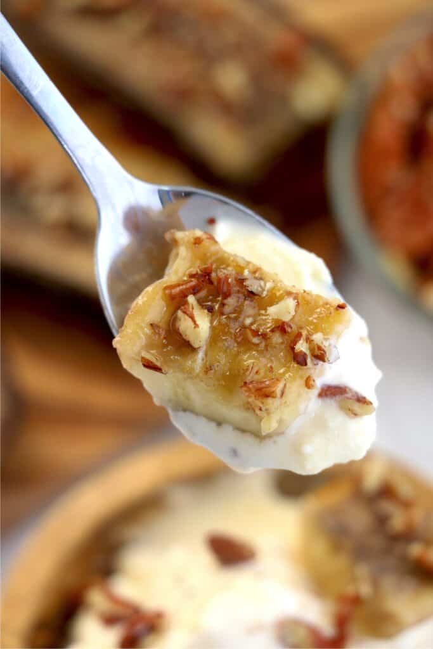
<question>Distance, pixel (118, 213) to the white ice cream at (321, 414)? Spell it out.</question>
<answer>two inches</answer>
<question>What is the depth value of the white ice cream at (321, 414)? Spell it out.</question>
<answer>eight inches</answer>
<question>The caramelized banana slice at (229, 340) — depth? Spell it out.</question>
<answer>seven inches</answer>
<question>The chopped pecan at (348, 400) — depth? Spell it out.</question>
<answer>eight inches</answer>
